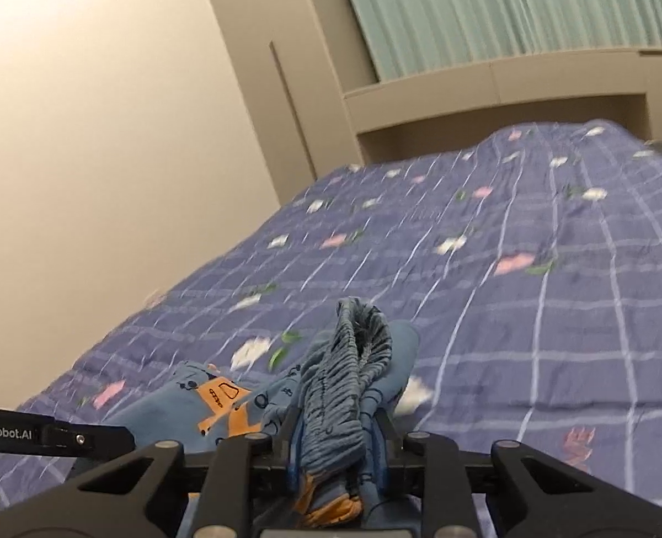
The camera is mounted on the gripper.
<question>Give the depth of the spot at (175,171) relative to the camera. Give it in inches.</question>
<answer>65.4 in</answer>
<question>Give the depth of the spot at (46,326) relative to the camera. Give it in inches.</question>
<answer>44.7 in</answer>
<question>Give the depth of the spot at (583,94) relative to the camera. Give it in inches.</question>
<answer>52.5 in</answer>
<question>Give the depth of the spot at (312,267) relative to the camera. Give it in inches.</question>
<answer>23.4 in</answer>
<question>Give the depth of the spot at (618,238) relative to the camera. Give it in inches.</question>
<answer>14.5 in</answer>
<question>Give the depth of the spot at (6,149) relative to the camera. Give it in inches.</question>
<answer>40.5 in</answer>
